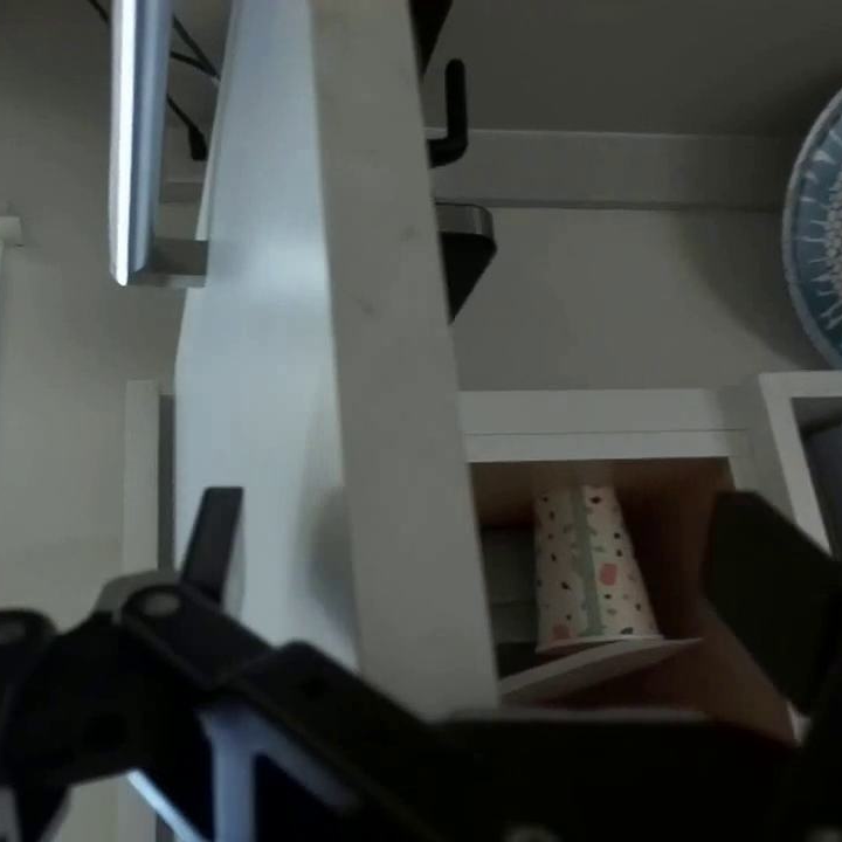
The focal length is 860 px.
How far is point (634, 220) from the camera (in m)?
1.076
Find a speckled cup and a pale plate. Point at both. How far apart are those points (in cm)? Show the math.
Speckled cup: pixel (593, 560), depth ≈ 59.3 cm
Pale plate: pixel (598, 669), depth ≈ 61.7 cm
Gap in the image plane ≈ 8.3 cm
Depth gap = 61.7 - 59.3 = 2.4 cm
Straight-line distance = sqrt(gap in the image plane^2 + depth gap^2) = sqrt(8.3^2 + 2.4^2) = 8.6 cm
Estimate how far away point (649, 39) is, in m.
0.949
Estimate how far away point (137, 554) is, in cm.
48.3
